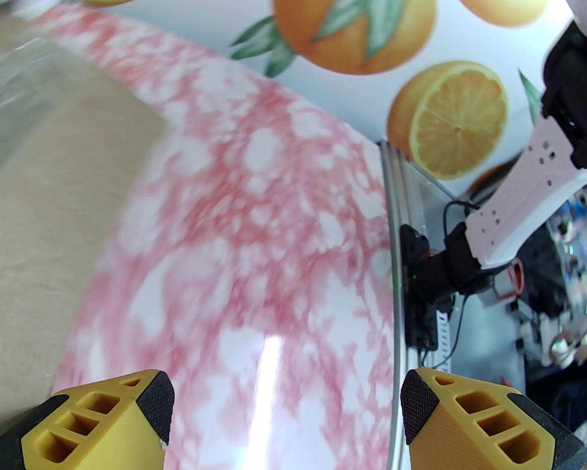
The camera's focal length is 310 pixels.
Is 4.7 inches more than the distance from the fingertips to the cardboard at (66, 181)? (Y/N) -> N
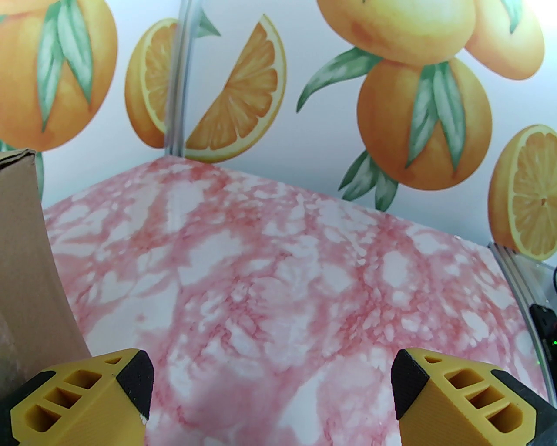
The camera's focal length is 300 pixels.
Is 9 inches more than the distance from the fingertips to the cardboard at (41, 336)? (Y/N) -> Y
